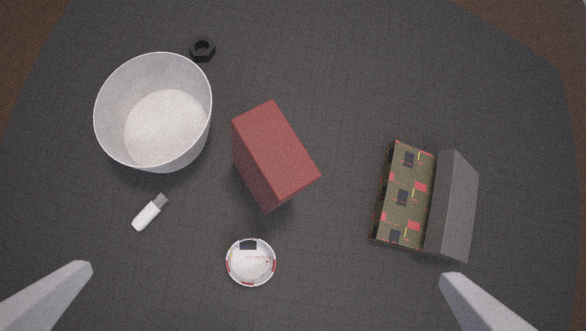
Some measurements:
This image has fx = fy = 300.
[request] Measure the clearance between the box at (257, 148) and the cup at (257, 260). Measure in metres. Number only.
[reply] 0.03
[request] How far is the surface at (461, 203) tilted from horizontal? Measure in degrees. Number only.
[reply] 25
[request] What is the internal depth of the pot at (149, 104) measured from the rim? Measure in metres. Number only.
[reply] 0.07
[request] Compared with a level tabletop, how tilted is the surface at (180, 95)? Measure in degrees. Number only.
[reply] 0
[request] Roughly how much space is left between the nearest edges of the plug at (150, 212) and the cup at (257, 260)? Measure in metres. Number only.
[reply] 0.09
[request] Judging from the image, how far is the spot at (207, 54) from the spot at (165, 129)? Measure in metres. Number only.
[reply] 0.11
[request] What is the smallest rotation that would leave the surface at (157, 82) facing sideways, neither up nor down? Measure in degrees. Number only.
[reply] 9
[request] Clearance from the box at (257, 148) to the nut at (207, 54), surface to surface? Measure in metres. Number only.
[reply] 0.14
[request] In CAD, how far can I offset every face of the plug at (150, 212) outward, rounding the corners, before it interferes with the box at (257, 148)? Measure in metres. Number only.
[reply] 0.09
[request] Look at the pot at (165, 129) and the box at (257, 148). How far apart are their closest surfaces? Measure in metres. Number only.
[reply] 0.03
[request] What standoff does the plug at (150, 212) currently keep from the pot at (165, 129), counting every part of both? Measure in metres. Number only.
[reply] 0.02
